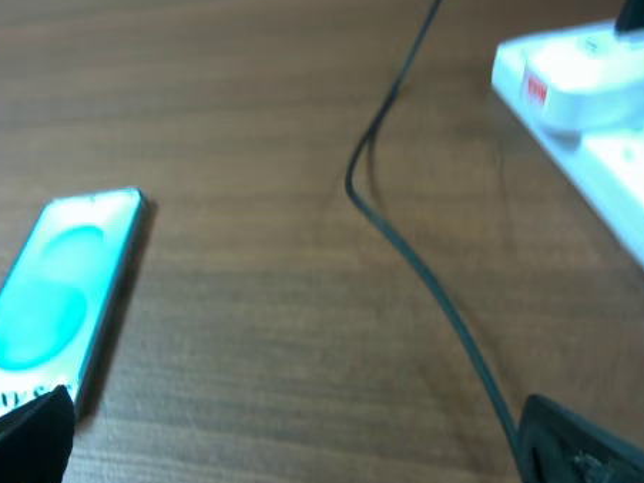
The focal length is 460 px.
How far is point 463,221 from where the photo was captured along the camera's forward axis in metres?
0.245

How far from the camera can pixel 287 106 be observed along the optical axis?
34.2 centimetres

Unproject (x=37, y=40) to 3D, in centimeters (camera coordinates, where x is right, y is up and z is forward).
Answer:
(-31.7, 22.4, 49.6)

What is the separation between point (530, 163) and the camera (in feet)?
0.881

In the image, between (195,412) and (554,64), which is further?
(554,64)

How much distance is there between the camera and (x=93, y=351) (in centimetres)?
20.9

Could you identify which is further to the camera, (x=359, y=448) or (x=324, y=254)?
(x=324, y=254)

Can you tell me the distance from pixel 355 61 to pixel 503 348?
0.865 ft

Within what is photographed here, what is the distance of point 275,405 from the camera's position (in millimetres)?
189

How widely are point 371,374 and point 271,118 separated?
0.681ft

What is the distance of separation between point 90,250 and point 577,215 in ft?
0.846

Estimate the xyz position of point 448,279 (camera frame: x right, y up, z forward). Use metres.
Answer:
(0.059, -0.018, 0.222)

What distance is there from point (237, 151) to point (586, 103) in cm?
20.1

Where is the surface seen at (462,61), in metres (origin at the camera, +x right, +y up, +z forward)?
(0.104, 0.134, 0.353)

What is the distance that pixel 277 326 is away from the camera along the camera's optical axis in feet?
0.703

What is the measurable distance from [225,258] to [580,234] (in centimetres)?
17.8

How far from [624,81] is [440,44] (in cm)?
18.1

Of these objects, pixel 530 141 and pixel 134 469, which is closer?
pixel 134 469

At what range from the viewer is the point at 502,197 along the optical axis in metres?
0.253

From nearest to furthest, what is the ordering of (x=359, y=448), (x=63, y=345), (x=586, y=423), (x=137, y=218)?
(x=586, y=423), (x=359, y=448), (x=63, y=345), (x=137, y=218)

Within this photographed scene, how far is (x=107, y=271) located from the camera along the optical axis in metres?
0.238

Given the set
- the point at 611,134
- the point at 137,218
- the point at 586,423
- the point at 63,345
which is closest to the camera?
the point at 586,423

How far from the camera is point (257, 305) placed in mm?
224
